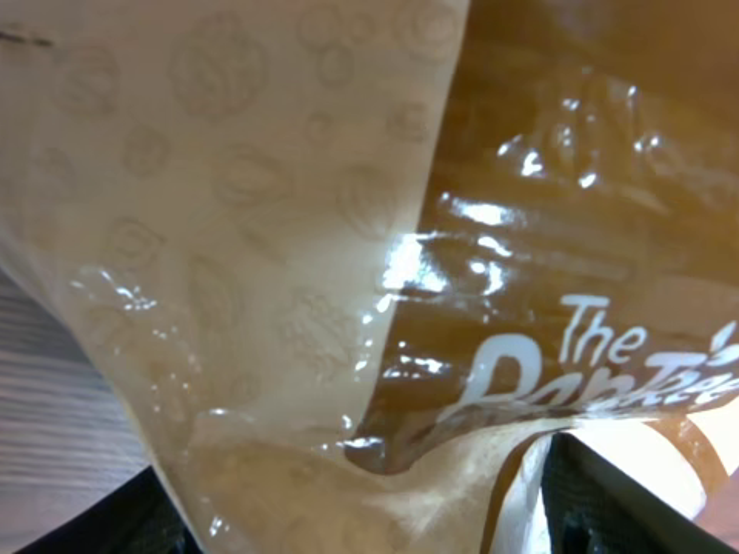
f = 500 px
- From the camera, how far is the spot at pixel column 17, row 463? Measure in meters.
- Looks like 0.09 m.
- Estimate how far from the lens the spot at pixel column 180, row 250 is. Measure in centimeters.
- Estimated at 6 cm.
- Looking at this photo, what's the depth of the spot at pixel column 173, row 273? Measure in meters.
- I'd estimate 0.06 m.
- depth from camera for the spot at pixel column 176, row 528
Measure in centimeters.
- I'd estimate 7 cm.
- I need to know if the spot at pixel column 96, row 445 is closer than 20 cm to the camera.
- yes
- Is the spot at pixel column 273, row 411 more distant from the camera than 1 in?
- yes
